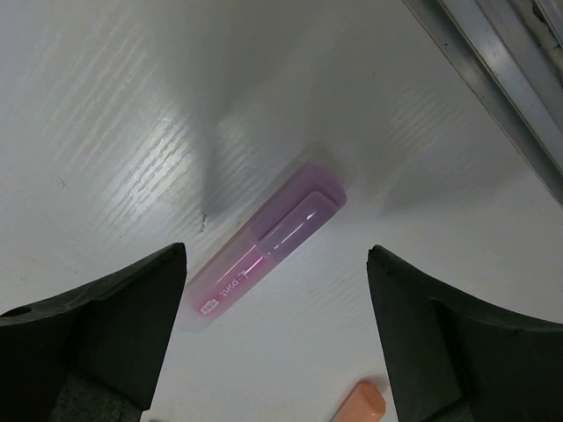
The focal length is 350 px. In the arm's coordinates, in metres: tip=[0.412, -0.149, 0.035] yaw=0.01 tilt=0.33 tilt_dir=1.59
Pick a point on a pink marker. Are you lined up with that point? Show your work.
Pink marker: at (311, 197)
Spot straight below the gripper: (277, 228)
Offset right in the image ≈ 0.015 m
Offset up in the image ≈ 0.018 m
Image right, in the arm's axes = (cos(yaw), sin(yaw)) = (cos(0.01), sin(0.01)) = (1.000, 0.010)
Image up, in the arm's axes = (-sin(yaw), cos(yaw)) = (-0.010, 1.000)
Move = offset right × image right + offset up × image up = 0.015 × (1.000, 0.010) + 0.018 × (-0.010, 1.000) = (0.015, 0.018) m
Target = tip + move = (0.412, -0.149) + (0.015, 0.018) = (0.427, -0.131) m
Distance to move = √(0.015² + 0.018²) = 0.023 m
Lined up (within 0.02 m)? 0.023 ≥ 0.02, so no
